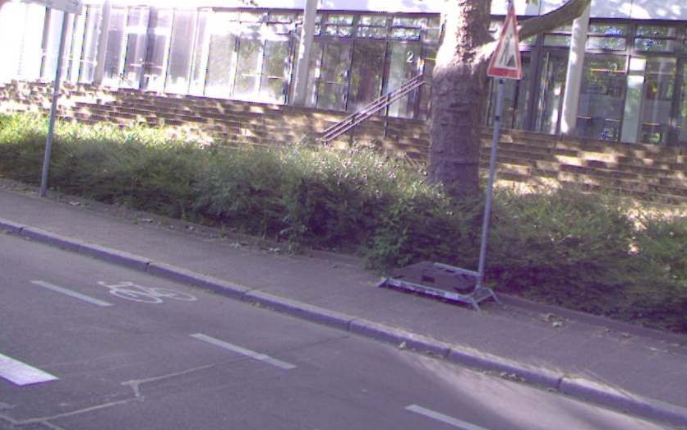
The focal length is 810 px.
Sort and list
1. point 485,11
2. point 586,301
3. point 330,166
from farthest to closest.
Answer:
1. point 330,166
2. point 485,11
3. point 586,301

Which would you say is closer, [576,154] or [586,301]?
[586,301]

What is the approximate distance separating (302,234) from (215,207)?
134 centimetres

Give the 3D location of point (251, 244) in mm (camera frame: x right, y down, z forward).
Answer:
(-1170, 358, 10518)

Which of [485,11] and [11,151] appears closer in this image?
[485,11]

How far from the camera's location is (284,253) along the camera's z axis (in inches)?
401

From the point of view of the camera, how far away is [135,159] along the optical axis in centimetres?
1303

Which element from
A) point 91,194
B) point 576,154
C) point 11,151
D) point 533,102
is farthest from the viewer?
point 533,102

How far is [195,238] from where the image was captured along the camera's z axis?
10714 millimetres

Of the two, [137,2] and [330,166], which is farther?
[137,2]

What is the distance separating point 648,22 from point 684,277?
46.1ft

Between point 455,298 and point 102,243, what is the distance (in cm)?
422

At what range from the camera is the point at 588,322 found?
8.07 metres

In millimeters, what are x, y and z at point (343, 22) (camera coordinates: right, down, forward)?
(25, -7231, 31301)

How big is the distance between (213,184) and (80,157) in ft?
10.0

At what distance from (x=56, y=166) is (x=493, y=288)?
293 inches

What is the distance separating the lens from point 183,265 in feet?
29.4

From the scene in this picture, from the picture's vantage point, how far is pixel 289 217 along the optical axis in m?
10.2

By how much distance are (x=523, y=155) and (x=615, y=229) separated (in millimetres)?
7665

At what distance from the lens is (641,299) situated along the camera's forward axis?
26.1ft

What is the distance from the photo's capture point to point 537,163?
16.2 meters

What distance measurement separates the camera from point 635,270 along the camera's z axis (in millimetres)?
8723

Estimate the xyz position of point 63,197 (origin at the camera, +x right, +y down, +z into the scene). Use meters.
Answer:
(-4.29, -0.27, 12.75)
